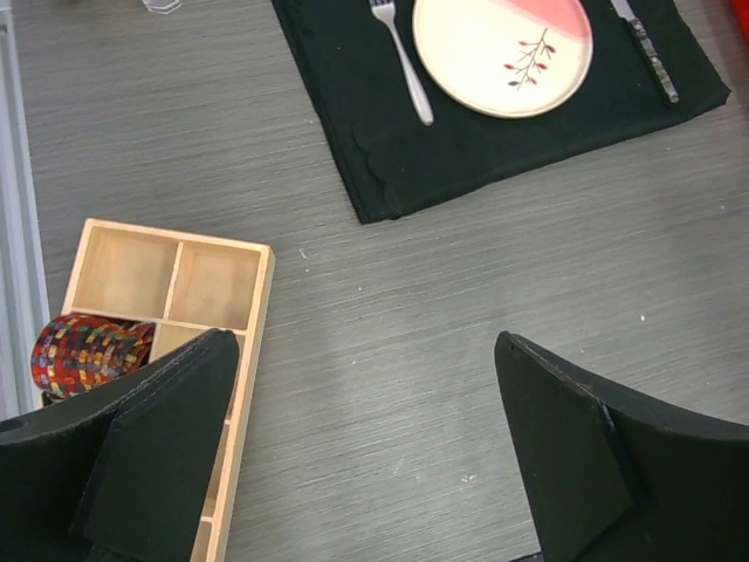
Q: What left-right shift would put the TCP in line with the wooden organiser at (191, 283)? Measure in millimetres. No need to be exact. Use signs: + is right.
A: -173
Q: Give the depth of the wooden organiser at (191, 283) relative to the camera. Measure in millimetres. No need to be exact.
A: 443
